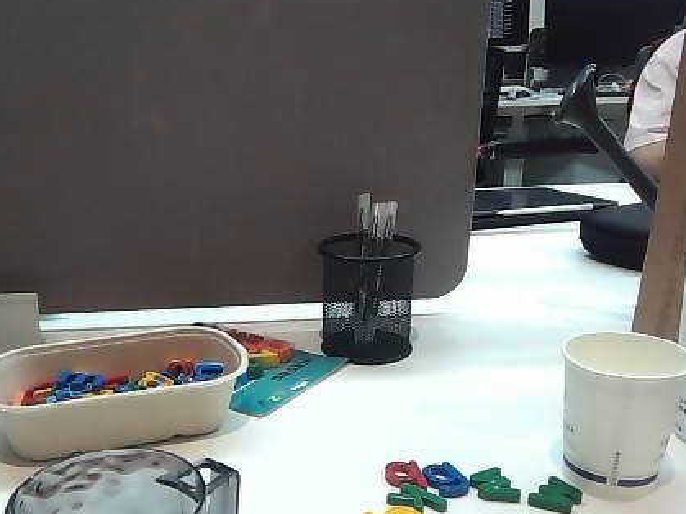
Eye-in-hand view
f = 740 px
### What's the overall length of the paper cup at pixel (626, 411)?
3.8 in

